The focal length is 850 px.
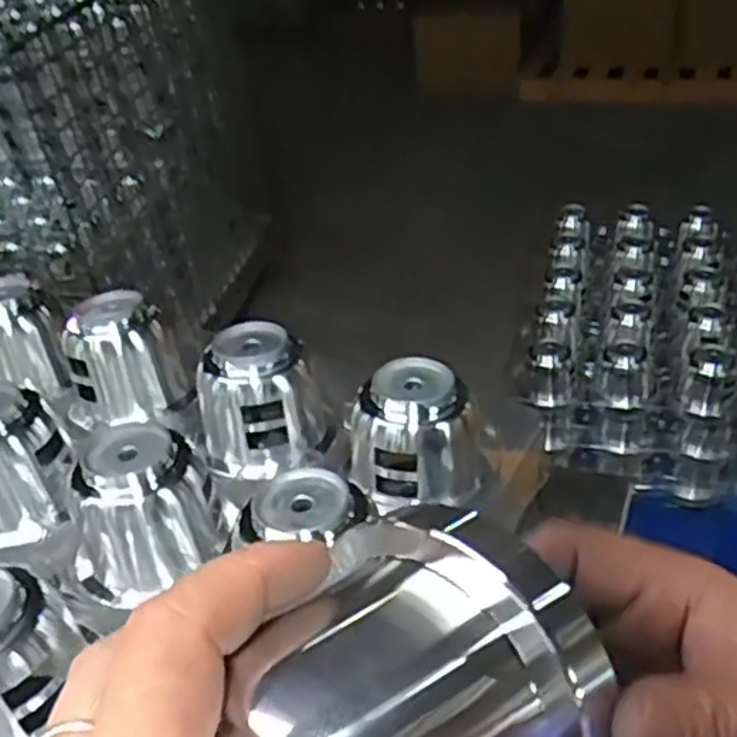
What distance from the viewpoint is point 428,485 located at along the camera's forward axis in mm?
459

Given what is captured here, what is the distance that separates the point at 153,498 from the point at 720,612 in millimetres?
301

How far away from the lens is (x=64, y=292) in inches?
67.43

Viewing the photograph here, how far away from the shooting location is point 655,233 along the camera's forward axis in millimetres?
1599

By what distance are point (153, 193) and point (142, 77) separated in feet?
0.905

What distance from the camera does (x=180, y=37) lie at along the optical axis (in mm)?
2486

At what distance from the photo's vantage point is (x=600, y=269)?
61.33 inches

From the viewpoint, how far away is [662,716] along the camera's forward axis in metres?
0.165

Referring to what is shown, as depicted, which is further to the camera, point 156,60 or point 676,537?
point 156,60

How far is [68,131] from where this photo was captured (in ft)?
7.036

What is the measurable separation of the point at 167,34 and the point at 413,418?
7.392 feet

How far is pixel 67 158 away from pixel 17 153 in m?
0.384

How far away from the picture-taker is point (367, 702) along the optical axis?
176mm

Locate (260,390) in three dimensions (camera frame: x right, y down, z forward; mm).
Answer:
(-64, 13, 506)

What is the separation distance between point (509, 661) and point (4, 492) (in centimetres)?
38.9

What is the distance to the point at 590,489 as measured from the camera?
24.07 inches

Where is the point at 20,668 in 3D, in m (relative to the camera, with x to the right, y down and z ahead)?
(-0.149, 0.129, 0.362)

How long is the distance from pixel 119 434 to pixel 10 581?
0.344 ft

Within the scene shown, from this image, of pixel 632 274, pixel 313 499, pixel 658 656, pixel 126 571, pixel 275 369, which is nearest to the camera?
pixel 658 656

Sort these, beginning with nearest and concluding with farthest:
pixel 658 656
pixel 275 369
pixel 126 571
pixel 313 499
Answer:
pixel 658 656 → pixel 313 499 → pixel 126 571 → pixel 275 369

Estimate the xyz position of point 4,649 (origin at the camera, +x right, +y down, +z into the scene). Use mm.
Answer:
(-155, 120, 361)

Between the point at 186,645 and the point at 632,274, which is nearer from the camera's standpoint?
the point at 186,645
